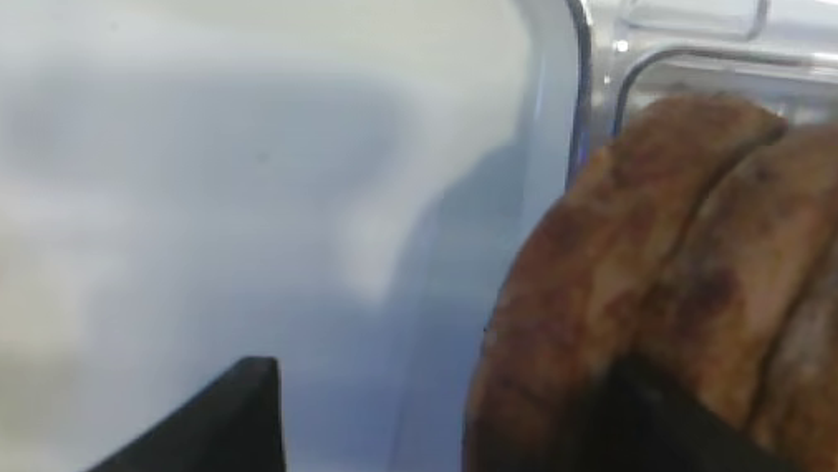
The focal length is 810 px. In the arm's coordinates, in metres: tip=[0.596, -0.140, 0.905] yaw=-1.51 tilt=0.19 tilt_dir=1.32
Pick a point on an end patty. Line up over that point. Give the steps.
End patty: pixel (570, 376)
Going straight down, the gripper lands at: (499, 269)
Gap right in the image ≈ 0.019 m
Gap up in the image ≈ 0.012 m (as if seen from straight overhead; perspective puts the point's pixel below the landing spot)
Image right, in the arm's axes = (cos(yaw), sin(yaw)) = (cos(-1.51), sin(-1.51)) = (0.061, -0.998)
Image up, in the arm's axes = (-sin(yaw), cos(yaw)) = (0.998, 0.061)
Move = gap right · image right + gap up · image up = 0.019 · (0.061, -0.998) + 0.012 · (0.998, 0.061) = (0.013, -0.018) m
New position = tip + move = (0.596, -0.140) + (0.013, -0.018) = (0.609, -0.158) m
Length of the move = √(0.013² + (-0.018)²) = 0.022 m
Lined up before moving (within 0.02 m)? 0.022 ≥ 0.02, so no
